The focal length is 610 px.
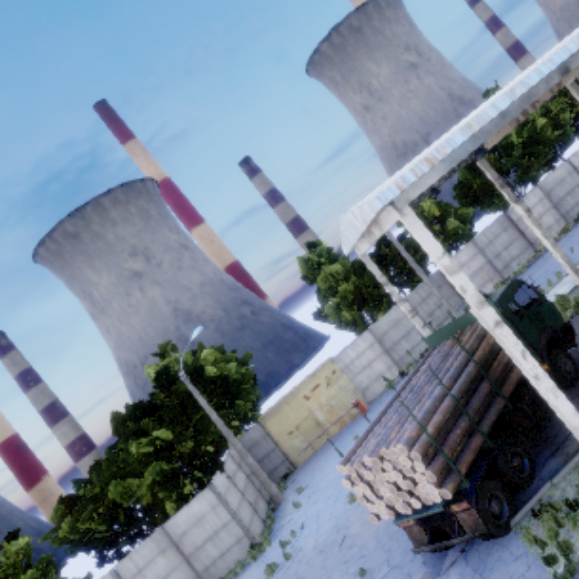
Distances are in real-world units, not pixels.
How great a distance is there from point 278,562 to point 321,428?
13.1 m

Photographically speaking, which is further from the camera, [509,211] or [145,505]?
[509,211]

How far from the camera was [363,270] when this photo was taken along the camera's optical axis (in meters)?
42.9

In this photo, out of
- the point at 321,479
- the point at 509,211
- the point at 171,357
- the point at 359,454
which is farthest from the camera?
the point at 171,357

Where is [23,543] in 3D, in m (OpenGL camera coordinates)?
(-12.37, -11.88, -34.31)

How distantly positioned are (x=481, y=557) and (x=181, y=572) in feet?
65.2

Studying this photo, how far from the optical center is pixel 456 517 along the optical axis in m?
15.4

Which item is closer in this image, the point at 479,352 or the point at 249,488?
the point at 479,352

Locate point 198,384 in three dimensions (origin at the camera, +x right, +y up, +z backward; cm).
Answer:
(-535, -566, -4154)

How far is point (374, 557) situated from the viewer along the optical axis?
20225 millimetres

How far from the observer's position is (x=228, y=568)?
30479mm

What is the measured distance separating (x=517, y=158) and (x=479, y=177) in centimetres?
318

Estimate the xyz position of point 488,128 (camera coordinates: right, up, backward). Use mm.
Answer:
(4639, 3747, -13152)

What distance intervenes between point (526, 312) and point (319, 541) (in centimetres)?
1265

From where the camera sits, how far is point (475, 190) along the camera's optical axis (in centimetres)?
4173

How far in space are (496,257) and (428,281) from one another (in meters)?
5.30

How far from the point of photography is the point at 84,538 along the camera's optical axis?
3534 centimetres

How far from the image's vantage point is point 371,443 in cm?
1653

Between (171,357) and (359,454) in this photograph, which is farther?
(171,357)

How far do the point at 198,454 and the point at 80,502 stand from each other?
6.78m

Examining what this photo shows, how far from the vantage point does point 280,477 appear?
39.8 meters

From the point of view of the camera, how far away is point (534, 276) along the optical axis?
3521 centimetres

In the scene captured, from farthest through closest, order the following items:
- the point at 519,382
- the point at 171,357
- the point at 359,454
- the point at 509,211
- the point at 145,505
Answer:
the point at 171,357
the point at 509,211
the point at 145,505
the point at 519,382
the point at 359,454
